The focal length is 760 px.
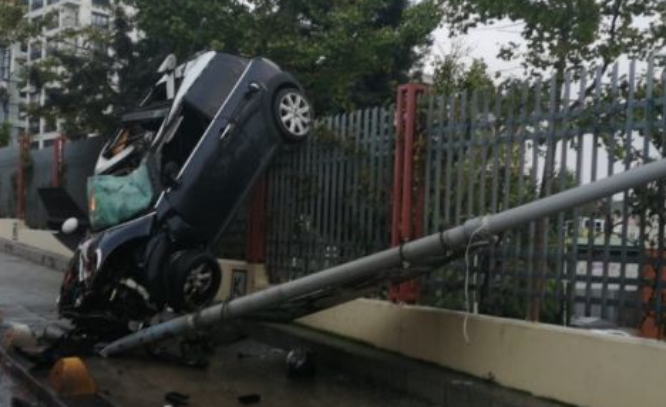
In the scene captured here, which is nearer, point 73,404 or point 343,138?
point 73,404

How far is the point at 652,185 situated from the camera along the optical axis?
4906 mm

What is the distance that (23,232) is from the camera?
1826cm

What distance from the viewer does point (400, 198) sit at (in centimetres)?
674

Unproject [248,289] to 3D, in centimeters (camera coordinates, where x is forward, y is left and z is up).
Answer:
(892, 99, -100)

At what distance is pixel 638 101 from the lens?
16.2ft

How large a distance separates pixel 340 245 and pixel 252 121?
152 centimetres

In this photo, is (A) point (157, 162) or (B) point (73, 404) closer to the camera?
(B) point (73, 404)

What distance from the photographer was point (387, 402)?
616 cm

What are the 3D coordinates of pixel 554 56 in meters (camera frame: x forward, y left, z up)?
(9.14, -2.65, 1.76)

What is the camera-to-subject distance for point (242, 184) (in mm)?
7673

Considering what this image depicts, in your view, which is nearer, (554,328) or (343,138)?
(554,328)

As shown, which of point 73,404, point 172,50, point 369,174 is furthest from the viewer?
point 172,50

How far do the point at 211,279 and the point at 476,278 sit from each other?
2.62m

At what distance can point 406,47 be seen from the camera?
1508cm

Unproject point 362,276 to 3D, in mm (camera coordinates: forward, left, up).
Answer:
(5293, -200, -504)

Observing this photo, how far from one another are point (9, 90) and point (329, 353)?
2253 centimetres

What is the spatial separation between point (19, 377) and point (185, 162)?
2.44 m

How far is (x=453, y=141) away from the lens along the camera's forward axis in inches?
247

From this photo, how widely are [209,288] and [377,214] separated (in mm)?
1792

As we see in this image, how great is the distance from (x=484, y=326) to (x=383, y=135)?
6.85ft

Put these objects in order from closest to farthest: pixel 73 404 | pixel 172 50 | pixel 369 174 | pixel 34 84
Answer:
pixel 73 404 < pixel 369 174 < pixel 172 50 < pixel 34 84

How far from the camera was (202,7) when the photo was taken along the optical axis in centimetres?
1109
